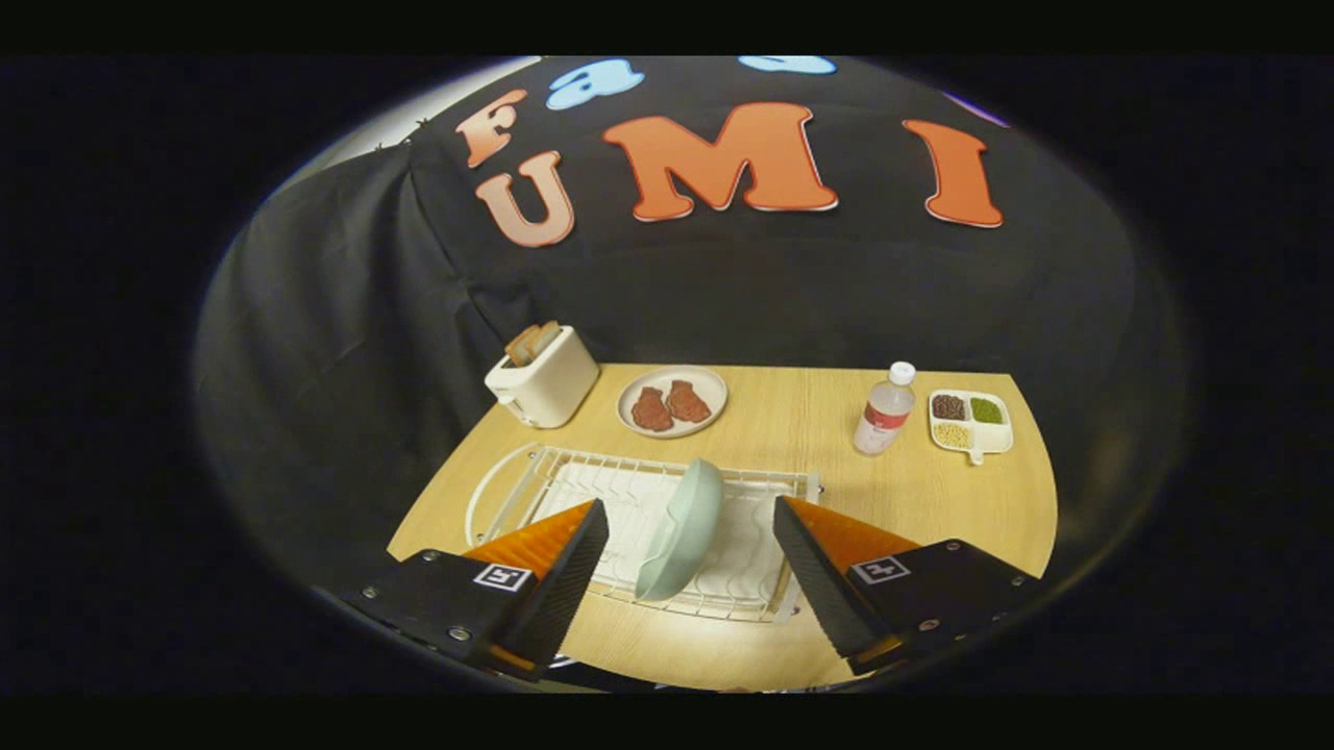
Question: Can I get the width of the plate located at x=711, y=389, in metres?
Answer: 0.195 metres

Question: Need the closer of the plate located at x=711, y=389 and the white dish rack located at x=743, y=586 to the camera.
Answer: the white dish rack

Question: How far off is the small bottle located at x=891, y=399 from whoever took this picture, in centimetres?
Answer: 33.1 centimetres

